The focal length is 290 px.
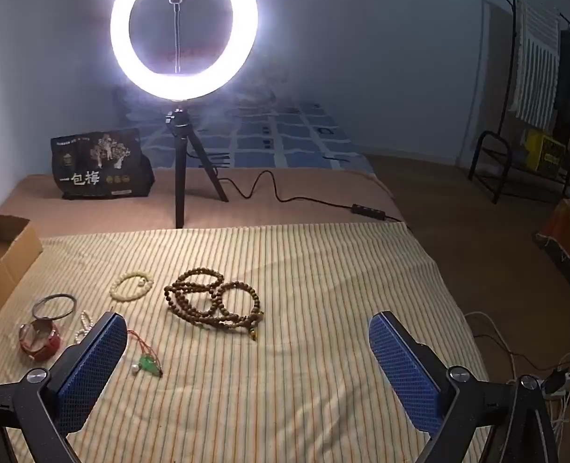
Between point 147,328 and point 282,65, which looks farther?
point 282,65

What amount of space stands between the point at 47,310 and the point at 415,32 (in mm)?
2012

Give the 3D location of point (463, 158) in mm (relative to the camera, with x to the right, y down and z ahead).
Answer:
(1346, -530, 1799)

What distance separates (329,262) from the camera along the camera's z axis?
419 mm

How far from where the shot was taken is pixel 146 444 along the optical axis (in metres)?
0.189

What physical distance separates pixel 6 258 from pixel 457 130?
228.3 cm

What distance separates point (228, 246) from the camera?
436 mm

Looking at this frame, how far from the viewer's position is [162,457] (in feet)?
0.599

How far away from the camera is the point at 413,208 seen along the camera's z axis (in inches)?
50.67

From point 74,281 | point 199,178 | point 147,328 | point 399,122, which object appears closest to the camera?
point 147,328

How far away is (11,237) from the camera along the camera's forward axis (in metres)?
0.354

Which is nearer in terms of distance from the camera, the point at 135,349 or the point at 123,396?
the point at 123,396

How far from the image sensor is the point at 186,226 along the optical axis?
47.9 centimetres

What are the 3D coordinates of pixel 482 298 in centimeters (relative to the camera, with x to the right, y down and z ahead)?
(72.8, 23.7, 84.8)

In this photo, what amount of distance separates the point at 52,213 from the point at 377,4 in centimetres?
181.0

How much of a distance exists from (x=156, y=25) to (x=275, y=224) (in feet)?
1.292

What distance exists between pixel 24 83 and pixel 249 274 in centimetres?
83.9

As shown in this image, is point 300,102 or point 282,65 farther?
point 300,102

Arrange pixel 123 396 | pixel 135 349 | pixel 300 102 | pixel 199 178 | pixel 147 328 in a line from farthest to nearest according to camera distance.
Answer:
1. pixel 300 102
2. pixel 199 178
3. pixel 147 328
4. pixel 135 349
5. pixel 123 396

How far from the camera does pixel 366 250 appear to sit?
444 millimetres

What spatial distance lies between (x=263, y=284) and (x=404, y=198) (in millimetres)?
1191

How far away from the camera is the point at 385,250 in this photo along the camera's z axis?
448 mm

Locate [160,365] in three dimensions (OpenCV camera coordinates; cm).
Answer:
(-12.8, 14.4, 26.2)
